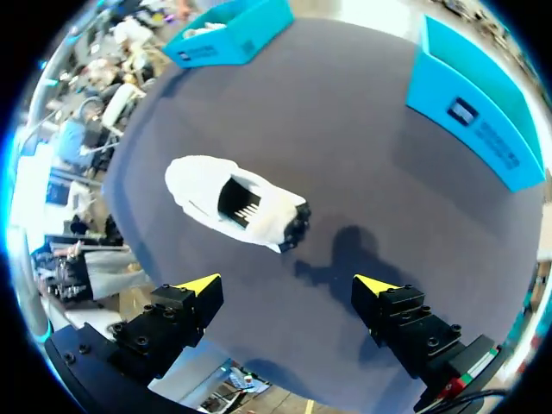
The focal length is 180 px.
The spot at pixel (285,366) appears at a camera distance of 26.2cm.
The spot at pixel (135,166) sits 43.5cm from the camera.
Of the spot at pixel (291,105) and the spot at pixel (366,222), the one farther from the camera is the spot at pixel (291,105).
